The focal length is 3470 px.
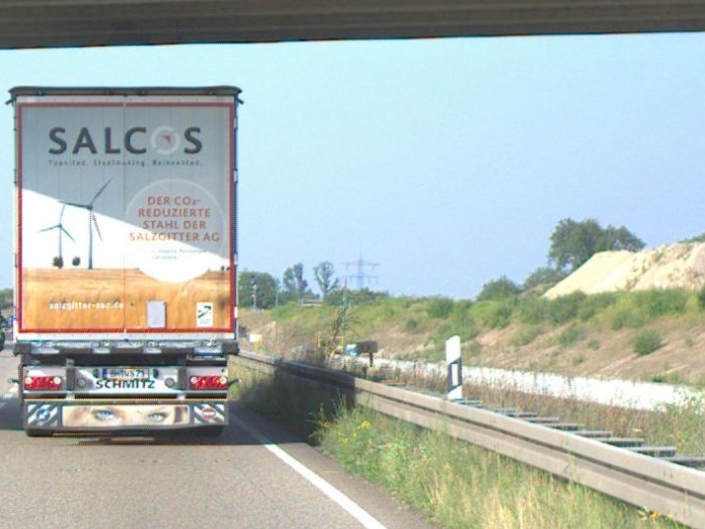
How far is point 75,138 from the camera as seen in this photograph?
126ft

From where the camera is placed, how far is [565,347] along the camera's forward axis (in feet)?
86.5

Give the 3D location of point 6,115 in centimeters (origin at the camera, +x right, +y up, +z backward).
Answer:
(-387, 166, -3871)

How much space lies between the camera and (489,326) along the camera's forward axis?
30.3 meters

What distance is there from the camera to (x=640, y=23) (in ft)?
142

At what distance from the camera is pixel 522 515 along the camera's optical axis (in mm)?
21897

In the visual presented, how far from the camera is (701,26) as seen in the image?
141ft

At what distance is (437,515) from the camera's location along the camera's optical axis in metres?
26.0

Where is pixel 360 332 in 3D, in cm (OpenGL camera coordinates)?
(11, -101, -5120)

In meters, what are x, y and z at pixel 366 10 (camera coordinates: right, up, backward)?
(0.16, 2.88, -39.77)

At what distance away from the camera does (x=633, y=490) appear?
20089 mm

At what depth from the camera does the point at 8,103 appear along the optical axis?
38738 millimetres

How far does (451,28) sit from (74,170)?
7.59 metres
